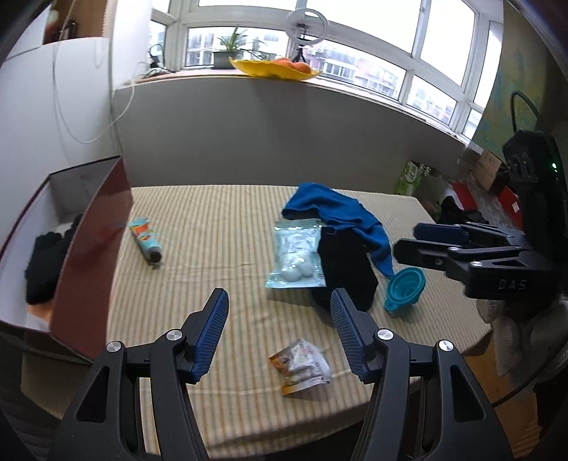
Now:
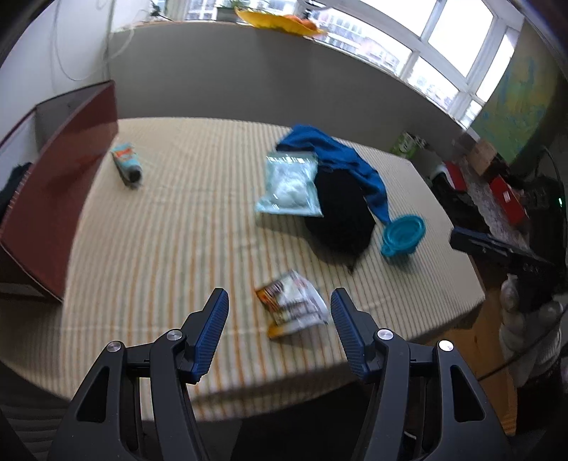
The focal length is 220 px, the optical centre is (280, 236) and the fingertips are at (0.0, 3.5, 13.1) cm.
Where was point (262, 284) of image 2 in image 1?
[275, 352]
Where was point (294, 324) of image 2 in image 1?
[303, 385]
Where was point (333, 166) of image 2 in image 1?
[336, 227]
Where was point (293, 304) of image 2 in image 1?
[301, 369]
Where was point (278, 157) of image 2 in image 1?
[284, 227]
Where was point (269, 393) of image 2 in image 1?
[284, 435]
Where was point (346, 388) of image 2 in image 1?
[352, 428]
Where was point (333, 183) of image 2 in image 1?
[336, 246]
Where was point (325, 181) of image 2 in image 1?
[328, 245]
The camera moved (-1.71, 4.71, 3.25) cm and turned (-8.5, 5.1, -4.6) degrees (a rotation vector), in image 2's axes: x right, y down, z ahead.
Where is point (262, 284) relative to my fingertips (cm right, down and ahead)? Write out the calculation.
In image 1: (275, 352)
Lens distortion: too large to triangulate
Estimated depth ≈ 19.9 cm
Right of the camera = (x − centre x) × depth ÷ focal length = (262 − 280) × 19.9 ÷ 220 = -1.6 cm
Down from the camera = (y − centre y) × depth ÷ focal length = (284 − 236) × 19.9 ÷ 220 = 4.3 cm
From the fingertips = (right, down, depth) − fingertips = (-1.6, 4.3, 19.9) − (0.0, 3.5, 13.1) = (-1.6, 0.8, 6.8) cm
If I closed now, would that point be between the fingertips? no
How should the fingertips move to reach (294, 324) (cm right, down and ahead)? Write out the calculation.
In image 1: (303, 385)
Lens distortion: large, but it has little effect on this depth
Without the rotation = (303, 385) rotated by (8.5, -5.1, 4.6) degrees = (272, 342)
Disparity in x = 272 − 294 = -22 px
Pixels from centre = 272 − 280 = -8 px
Depth = (focal length × move right − pixels from centre × move ahead) ÷ disparity = (220 × (-1.71) − (-8) × 3.25) ÷ (-22) = (-376.2 − (-26)) ÷ (-22) = -350.2 ÷ (-22) = 15.9 cm
Right of the camera ≈ 1.1 cm
Down from the camera ≈ 6.7 cm
From the fingertips = (right, down, depth) − fingertips = (1.1, 6.7, 15.9) − (0.0, 3.5, 13.1) = (1.1, 3.2, 2.8) cm
If I closed now, would that point be between the fingertips? no
